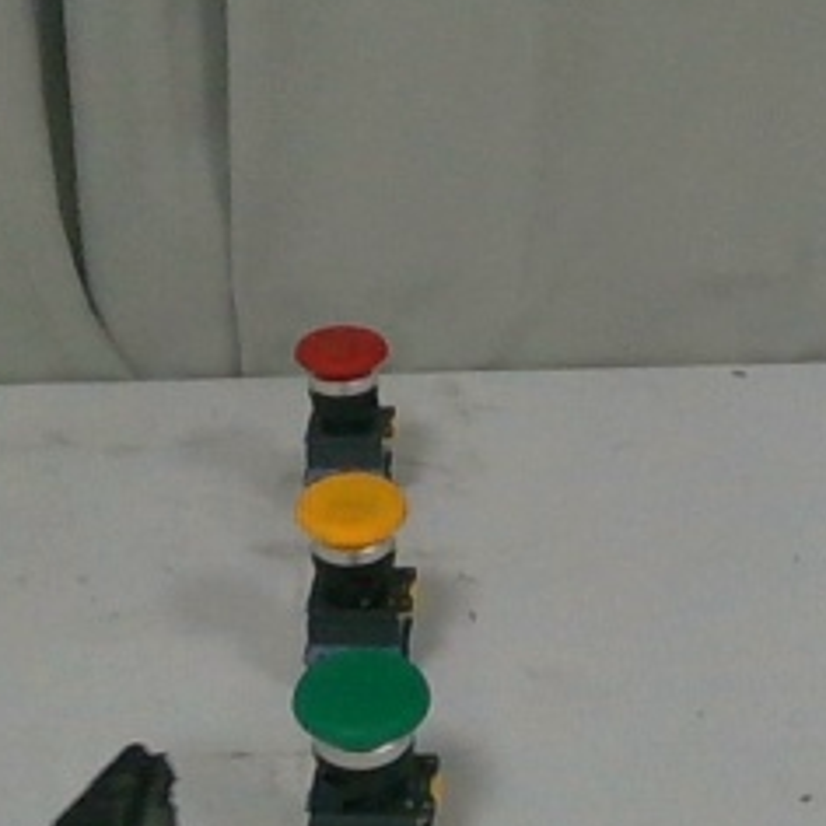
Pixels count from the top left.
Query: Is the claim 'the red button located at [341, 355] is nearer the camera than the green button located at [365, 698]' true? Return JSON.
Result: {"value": "no"}
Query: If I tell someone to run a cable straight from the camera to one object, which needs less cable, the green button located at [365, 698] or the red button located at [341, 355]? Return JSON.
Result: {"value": "the green button"}
